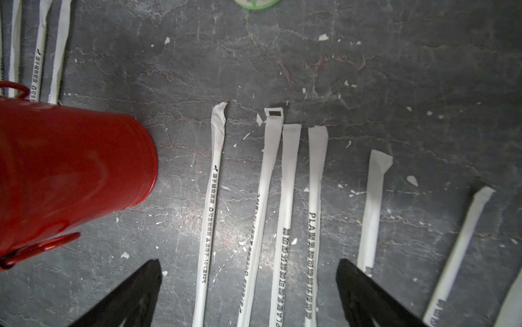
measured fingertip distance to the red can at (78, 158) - 0.127 meters
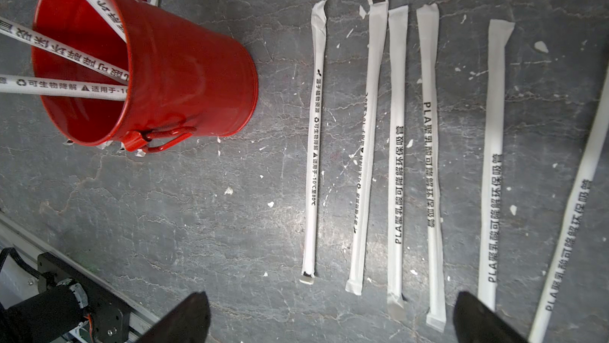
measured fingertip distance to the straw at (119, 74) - 0.194 meters
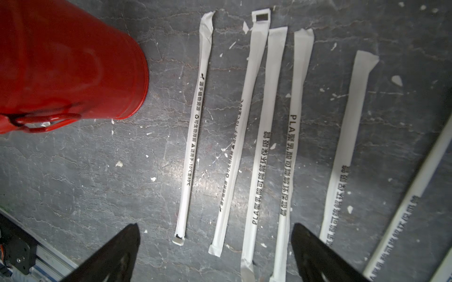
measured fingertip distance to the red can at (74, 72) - 0.138 meters
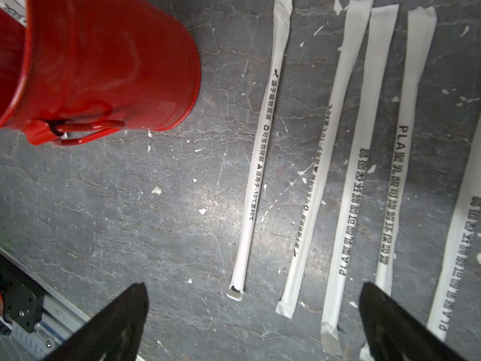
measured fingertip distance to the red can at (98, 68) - 0.121 meters
